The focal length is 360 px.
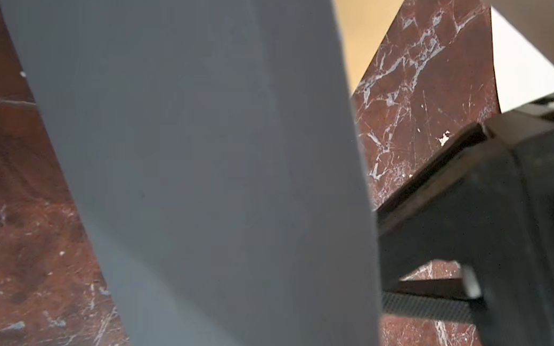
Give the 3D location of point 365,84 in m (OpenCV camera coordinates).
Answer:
(0.064, -0.058, 0.253)

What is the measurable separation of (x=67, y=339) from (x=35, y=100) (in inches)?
3.82

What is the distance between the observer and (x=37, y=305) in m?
0.18

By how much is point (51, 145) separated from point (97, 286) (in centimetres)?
6.1

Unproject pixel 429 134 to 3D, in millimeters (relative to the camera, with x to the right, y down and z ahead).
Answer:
(128, -31, 284)

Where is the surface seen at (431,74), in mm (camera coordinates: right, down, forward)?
(128, -77, 283)

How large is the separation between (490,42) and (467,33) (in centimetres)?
3.7

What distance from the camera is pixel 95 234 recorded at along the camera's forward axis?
0.17 metres

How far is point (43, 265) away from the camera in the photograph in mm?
178

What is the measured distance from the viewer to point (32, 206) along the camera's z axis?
177 millimetres

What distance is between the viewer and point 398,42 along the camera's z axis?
266 millimetres

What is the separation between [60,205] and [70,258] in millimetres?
23

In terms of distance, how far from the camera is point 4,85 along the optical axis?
0.17 m

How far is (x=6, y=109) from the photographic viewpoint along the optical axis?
17.4cm

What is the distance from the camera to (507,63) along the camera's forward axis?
13.09 inches

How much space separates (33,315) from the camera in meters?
0.18
